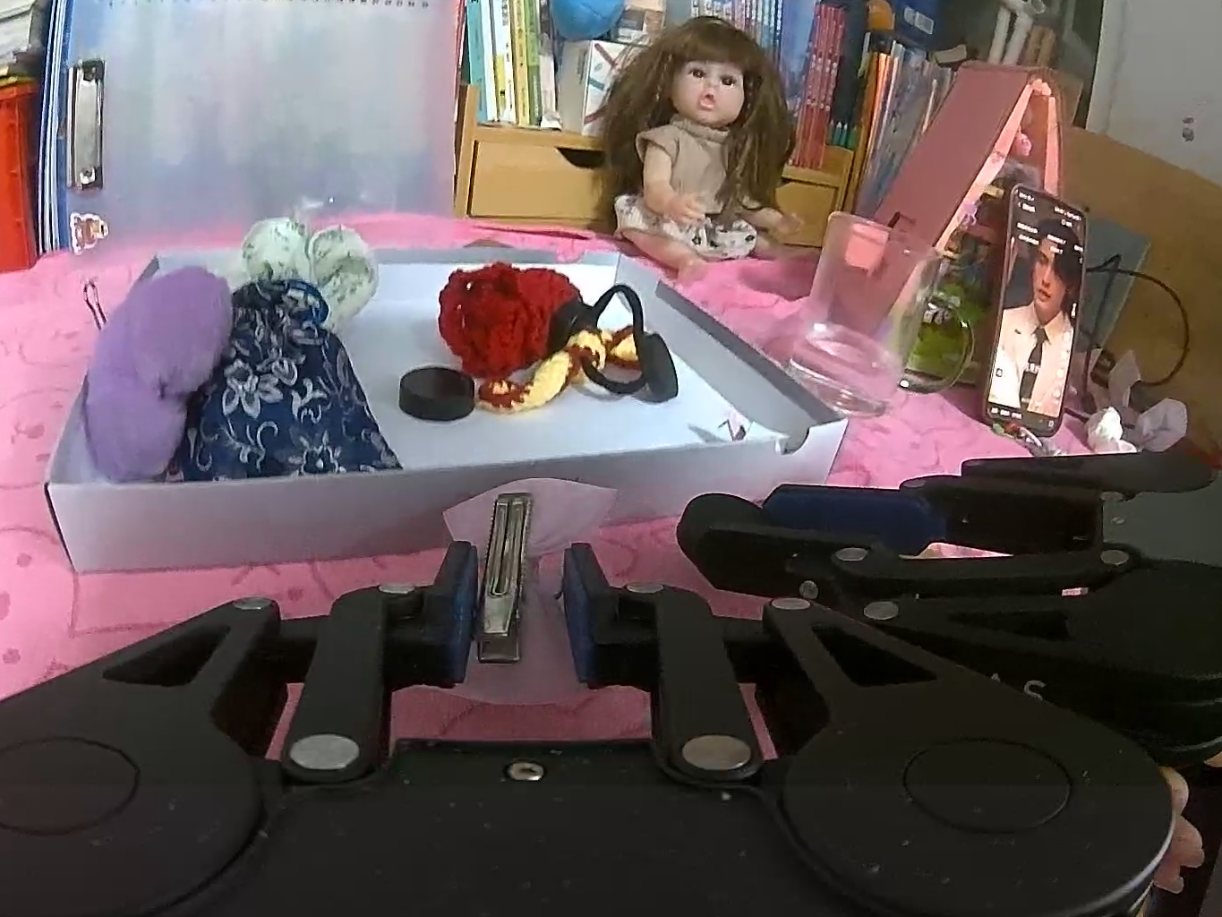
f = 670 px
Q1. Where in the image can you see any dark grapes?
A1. I can't see the dark grapes here.

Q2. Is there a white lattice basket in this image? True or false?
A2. False.

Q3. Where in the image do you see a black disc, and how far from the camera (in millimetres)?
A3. (436, 395), 283 mm

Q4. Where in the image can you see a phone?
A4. (1036, 312)

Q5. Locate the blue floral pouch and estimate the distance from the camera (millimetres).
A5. (286, 398), 219 mm

